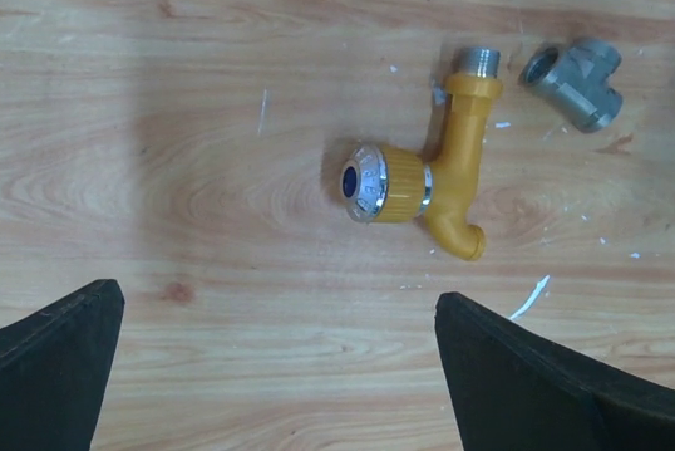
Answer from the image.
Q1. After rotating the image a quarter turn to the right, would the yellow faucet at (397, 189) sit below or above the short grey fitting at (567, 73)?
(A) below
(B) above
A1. (B)

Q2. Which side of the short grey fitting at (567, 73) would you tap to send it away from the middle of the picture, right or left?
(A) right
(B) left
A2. (B)

